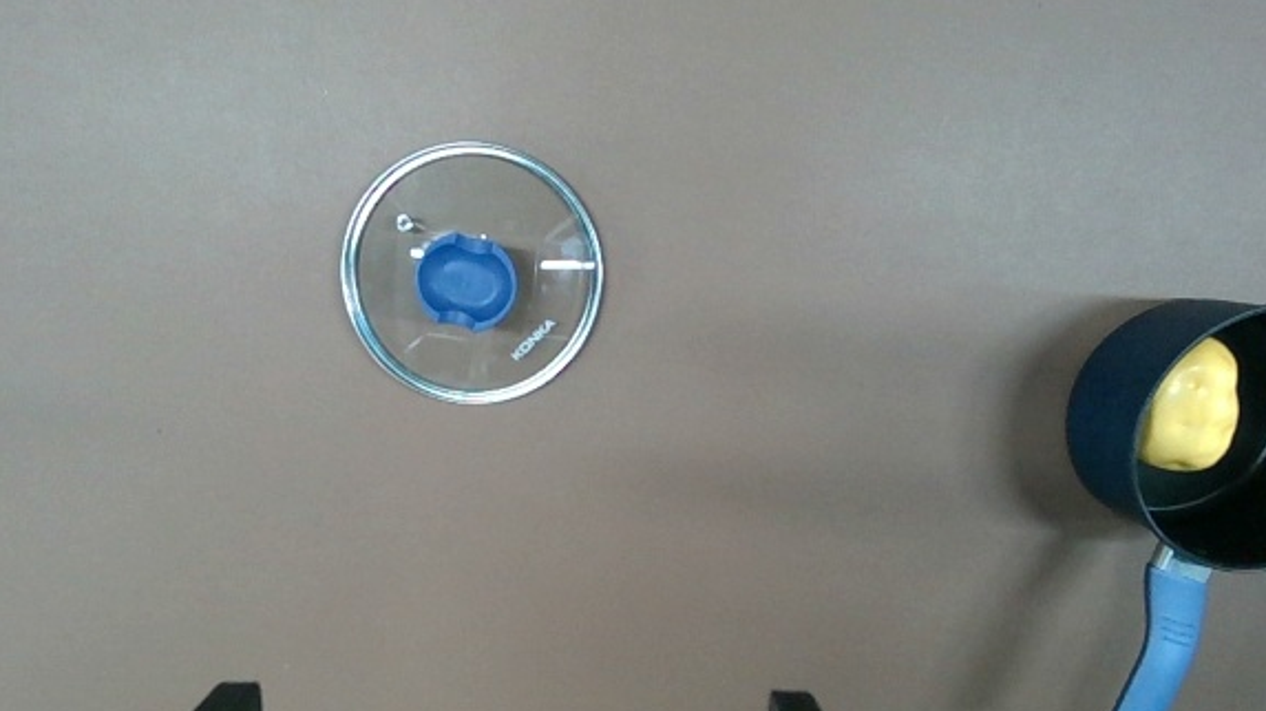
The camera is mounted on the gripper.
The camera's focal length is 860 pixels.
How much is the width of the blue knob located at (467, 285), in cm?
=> 6.0 cm
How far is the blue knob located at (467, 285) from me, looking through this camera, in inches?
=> 20.5 in
